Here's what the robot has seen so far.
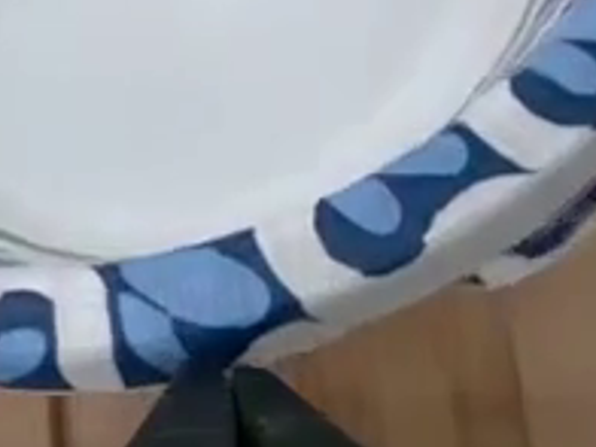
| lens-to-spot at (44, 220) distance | 6.0 in |
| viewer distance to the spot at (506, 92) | 4.2 in |
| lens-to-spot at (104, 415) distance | 7.8 in |
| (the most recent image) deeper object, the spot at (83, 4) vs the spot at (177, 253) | the spot at (83, 4) |
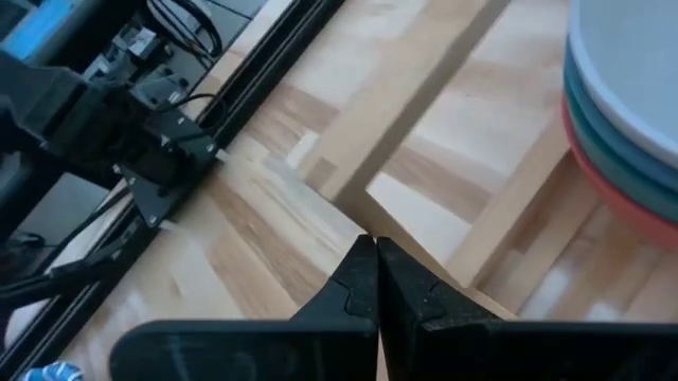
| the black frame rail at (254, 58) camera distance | 18.4 in |
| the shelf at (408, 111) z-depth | 3.7 in |
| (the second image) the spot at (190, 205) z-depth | 16.6 in |
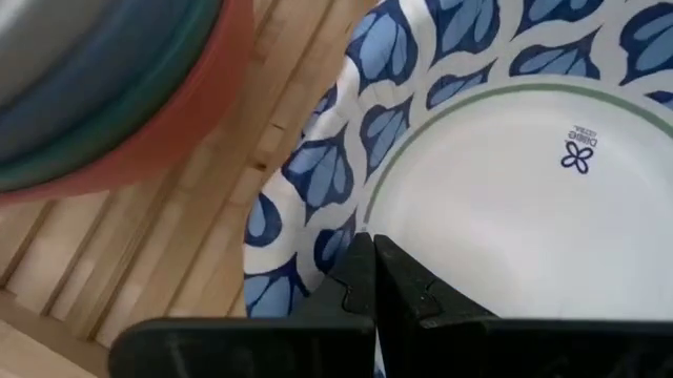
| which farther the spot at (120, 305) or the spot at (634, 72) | the spot at (120, 305) |
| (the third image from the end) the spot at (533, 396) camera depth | 7.2 in |
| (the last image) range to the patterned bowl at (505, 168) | 5.5 in |
